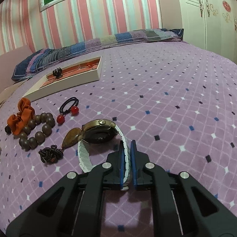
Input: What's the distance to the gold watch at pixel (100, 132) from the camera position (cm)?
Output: about 12.7 centimeters
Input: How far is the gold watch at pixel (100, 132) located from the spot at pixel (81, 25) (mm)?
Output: about 1890 millimeters
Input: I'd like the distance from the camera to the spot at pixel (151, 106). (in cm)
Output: about 18.4 centimeters
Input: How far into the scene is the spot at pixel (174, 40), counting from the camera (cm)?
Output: about 95.0 centimeters
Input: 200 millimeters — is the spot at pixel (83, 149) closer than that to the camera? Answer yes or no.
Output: yes
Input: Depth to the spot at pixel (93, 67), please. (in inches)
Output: about 18.1 inches
